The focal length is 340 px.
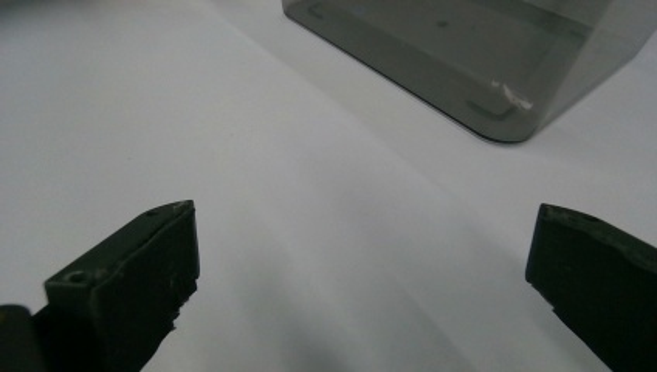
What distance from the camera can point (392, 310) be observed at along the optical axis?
12.8 cm

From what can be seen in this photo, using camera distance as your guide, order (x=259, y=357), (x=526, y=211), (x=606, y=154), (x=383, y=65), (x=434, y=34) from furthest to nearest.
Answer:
1. (x=434, y=34)
2. (x=383, y=65)
3. (x=606, y=154)
4. (x=526, y=211)
5. (x=259, y=357)

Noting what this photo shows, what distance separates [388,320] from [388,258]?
2.6cm

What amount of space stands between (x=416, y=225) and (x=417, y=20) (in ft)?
0.62

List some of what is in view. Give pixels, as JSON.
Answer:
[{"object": "smoky clear plastic box", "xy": [456, 53]}]

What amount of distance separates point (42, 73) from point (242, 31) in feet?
0.48

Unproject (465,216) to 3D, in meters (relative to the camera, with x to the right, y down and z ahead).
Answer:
(0.062, 0.014, 0.153)

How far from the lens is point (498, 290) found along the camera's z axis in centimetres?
13.1

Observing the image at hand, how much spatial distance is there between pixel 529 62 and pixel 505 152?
0.296 ft

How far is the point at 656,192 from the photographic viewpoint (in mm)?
158

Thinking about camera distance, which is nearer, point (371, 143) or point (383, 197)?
point (383, 197)

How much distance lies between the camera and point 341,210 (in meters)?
0.16

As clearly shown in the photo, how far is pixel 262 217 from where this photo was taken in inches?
6.16

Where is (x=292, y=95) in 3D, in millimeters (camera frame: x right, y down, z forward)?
(-23, -57, 213)

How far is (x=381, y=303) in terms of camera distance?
130 mm

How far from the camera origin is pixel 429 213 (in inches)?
6.08

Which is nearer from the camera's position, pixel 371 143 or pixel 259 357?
pixel 259 357

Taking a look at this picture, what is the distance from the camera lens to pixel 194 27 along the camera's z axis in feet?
0.91
